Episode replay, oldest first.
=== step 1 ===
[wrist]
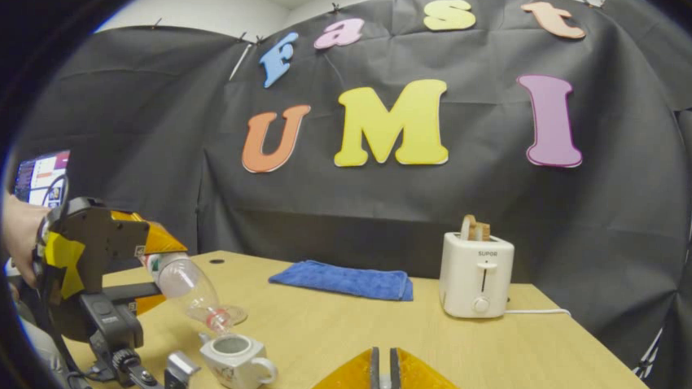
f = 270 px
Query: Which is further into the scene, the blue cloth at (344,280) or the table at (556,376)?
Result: Of the blue cloth at (344,280) and the table at (556,376), the one with the larger depth is the blue cloth.
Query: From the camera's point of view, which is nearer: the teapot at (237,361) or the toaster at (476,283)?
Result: Measured from the camera, the closer of the teapot at (237,361) and the toaster at (476,283) is the teapot.
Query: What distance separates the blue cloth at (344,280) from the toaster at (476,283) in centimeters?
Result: Measured point to point, the blue cloth at (344,280) and the toaster at (476,283) are 33.1 cm apart.
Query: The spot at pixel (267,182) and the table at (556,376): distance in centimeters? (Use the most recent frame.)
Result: The distance from the spot at pixel (267,182) to the table at (556,376) is 100.5 cm.
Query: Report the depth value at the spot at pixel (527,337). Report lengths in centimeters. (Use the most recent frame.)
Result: Relative to the camera, the spot at pixel (527,337) sits at a depth of 27.8 cm.
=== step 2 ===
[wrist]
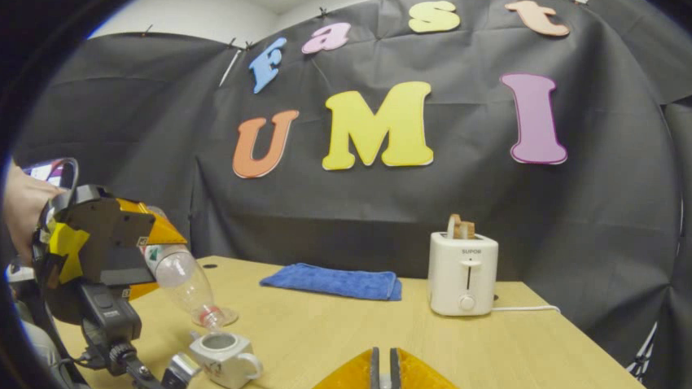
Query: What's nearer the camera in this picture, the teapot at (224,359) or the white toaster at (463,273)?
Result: Of the teapot at (224,359) and the white toaster at (463,273), nearest the camera position is the teapot.
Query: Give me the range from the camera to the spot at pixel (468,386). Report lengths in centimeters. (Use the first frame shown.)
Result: The picture puts the spot at pixel (468,386) at a depth of 19.2 cm.
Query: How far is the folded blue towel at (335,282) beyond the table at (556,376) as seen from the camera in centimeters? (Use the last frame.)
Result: The camera's distance to the folded blue towel at (335,282) is greater than its distance to the table at (556,376) by 47.0 cm.
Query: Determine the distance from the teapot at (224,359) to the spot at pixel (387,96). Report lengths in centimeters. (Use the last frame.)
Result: The Euclidean distance from the teapot at (224,359) to the spot at pixel (387,96) measures 82.0 cm.
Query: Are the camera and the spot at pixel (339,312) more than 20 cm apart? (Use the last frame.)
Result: Yes
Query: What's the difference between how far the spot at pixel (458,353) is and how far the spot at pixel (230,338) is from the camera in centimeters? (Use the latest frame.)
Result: Behind the spot at pixel (230,338), at a greater camera distance, sits the spot at pixel (458,353), by 3.8 cm.
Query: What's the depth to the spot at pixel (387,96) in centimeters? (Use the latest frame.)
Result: Measured from the camera, the spot at pixel (387,96) is 75.9 cm away.
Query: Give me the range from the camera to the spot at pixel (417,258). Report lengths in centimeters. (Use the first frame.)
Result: The estimated depth of the spot at pixel (417,258) from the camera is 67.5 cm.
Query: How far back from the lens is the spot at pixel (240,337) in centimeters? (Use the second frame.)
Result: Along the camera's viewing axis, the spot at pixel (240,337) is 23.6 cm out.
